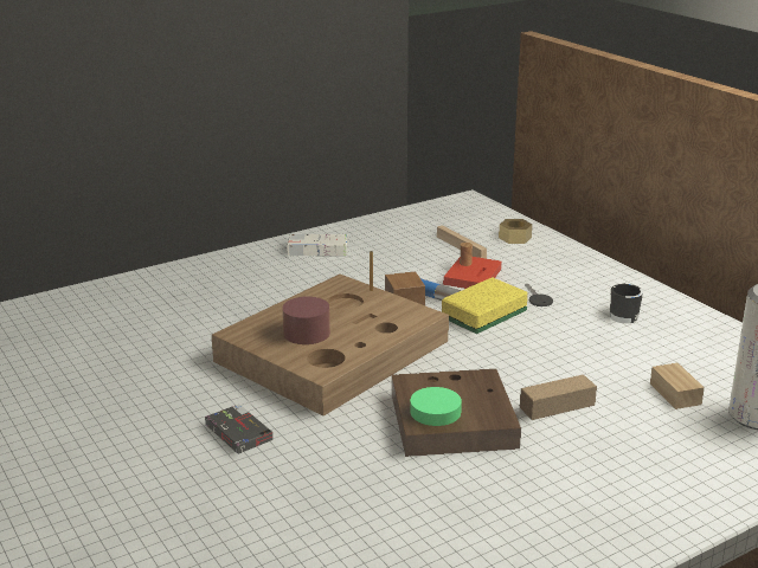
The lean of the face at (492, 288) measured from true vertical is 90°.
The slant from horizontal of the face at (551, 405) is 90°.
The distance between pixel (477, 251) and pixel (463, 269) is 0.058 meters.
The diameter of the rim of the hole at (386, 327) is 0.024 meters.
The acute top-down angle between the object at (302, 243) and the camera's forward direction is 89°.
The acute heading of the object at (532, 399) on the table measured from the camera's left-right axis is 22°.
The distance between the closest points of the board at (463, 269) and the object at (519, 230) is 0.080 meters.
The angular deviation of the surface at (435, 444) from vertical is 0°.
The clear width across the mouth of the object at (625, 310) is 0.031 meters.
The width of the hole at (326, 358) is 0.038 meters.
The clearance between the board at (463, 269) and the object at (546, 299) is 0.040 meters.
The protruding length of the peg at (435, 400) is 0.013 meters.
